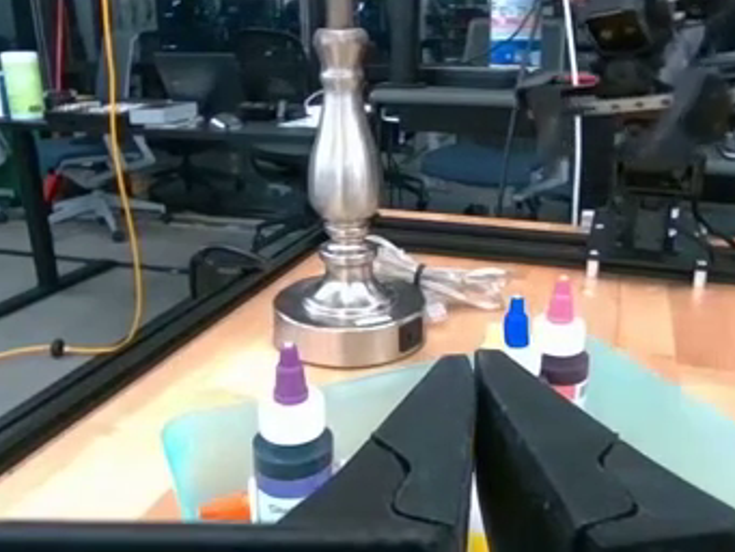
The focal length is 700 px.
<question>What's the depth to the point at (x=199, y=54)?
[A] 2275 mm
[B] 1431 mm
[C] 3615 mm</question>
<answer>A</answer>
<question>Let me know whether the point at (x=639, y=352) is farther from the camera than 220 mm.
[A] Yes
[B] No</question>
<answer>A</answer>
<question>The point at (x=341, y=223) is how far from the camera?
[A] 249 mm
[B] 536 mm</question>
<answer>B</answer>
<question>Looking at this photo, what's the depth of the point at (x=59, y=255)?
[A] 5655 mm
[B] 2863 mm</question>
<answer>B</answer>
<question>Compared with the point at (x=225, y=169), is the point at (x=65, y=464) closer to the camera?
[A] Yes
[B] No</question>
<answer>A</answer>
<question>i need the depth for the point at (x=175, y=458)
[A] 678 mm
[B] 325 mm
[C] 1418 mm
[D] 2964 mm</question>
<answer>B</answer>
